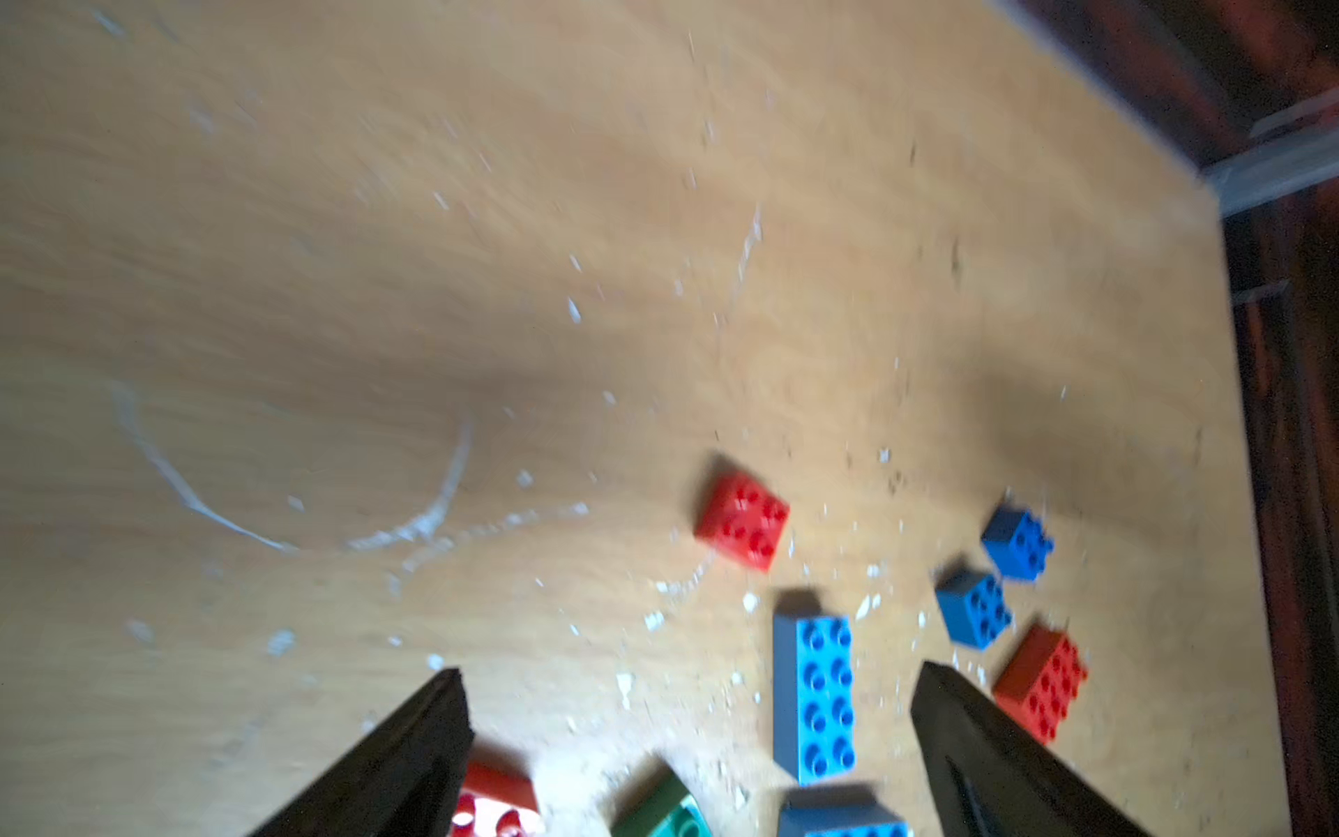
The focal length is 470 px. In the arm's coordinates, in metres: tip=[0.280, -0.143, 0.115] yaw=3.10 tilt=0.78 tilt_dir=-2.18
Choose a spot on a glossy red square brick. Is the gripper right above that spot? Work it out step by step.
Glossy red square brick: pixel (741, 524)
Going straight down, the gripper lands at: (558, 598)
Offset right in the picture ≈ 0.075 m
Offset up in the picture ≈ 0.027 m
Picture right, in the arm's axes = (cos(yaw), sin(yaw)) = (cos(3.10), sin(3.10)) = (-0.999, 0.042)
Picture up, in the arm's axes = (-sin(yaw), cos(yaw)) = (-0.042, -0.999)
Move = offset right × picture right + offset up × picture up = 0.075 × (-0.999, 0.042) + 0.027 × (-0.042, -0.999) = (-0.076, -0.024) m
Goal = tip + move = (0.280, -0.143) + (-0.076, -0.024) = (0.204, -0.167) m
Distance to move = √((-0.076)² + (-0.024)²) = 0.080 m
Lined up (within 0.02 m)? 0.080 ≥ 0.02, so no
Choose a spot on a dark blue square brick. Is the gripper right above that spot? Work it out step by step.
Dark blue square brick: pixel (969, 597)
Going straight down, the gripper lands at: (558, 598)
Offset right in the picture ≈ 0.232 m
Offset up in the picture ≈ -0.015 m
Picture right, in the arm's axes = (cos(yaw), sin(yaw)) = (cos(3.10), sin(3.10)) = (-0.999, 0.042)
Picture up, in the arm's axes = (-sin(yaw), cos(yaw)) = (-0.042, -0.999)
Move = offset right × picture right + offset up × picture up = 0.232 × (-0.999, 0.042) + (-0.015) × (-0.042, -0.999) = (-0.231, 0.025) m
Goal = tip + move = (0.280, -0.143) + (-0.231, 0.025) = (0.049, -0.118) m
Distance to move = √((-0.231)² + 0.025²) = 0.232 m
Lined up (within 0.02 m)? 0.232 ≥ 0.02, so no
